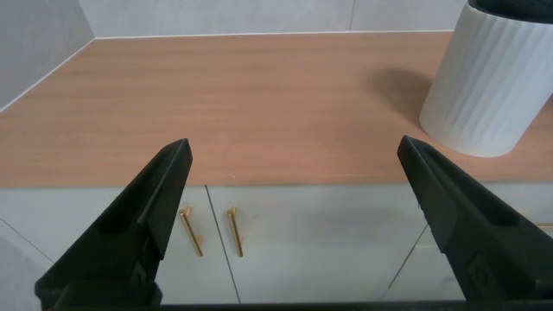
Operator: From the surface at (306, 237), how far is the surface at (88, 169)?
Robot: 39.2 centimetres
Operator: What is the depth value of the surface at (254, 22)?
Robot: 82.9 centimetres
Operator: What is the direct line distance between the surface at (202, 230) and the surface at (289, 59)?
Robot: 46.1 centimetres
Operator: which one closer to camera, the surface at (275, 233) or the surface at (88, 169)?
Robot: the surface at (88, 169)
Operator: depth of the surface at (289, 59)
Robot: 71.0 centimetres
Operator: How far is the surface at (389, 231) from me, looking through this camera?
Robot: 53.8 centimetres
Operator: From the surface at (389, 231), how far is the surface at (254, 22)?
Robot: 67.8 centimetres
